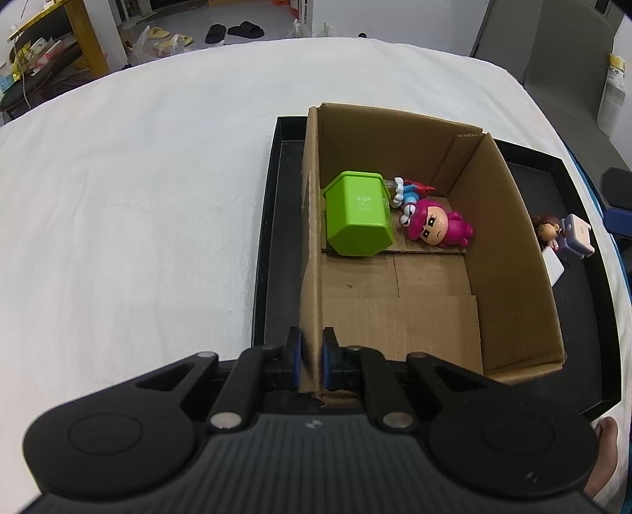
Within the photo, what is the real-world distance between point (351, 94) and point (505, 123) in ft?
0.877

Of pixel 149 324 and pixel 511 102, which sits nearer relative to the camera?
pixel 149 324

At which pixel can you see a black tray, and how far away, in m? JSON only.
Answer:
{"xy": [273, 222], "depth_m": 0.276}

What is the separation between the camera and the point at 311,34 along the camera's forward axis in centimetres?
113.4

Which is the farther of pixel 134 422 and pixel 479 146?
pixel 479 146

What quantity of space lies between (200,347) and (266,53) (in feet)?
1.612

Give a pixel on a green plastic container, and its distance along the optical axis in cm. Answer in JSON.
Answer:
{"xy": [357, 214], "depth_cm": 20.2}

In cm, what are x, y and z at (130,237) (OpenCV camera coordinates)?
(-19.3, -2.9, 27.1)

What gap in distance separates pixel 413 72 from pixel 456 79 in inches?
3.41

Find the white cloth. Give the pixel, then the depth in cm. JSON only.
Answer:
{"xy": [138, 198], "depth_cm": 29.3}

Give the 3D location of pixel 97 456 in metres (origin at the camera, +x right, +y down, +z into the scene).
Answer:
(-0.044, 0.039, 0.039)

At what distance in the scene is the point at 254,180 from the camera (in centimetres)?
30.3

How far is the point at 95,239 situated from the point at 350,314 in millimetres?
289

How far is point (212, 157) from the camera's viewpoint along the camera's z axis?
31.8cm

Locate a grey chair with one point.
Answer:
(572, 59)

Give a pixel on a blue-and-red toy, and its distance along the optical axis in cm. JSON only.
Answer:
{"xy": [410, 190], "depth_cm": 25.1}

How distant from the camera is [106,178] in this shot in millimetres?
309

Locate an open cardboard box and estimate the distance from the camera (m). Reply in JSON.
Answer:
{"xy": [509, 253], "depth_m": 0.188}

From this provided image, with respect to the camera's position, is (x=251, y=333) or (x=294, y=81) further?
(x=294, y=81)

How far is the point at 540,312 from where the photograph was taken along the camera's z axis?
0.151 meters

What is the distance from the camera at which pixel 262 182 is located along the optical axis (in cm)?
30.1

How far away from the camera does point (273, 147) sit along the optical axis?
29.1cm

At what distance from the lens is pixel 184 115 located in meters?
0.356
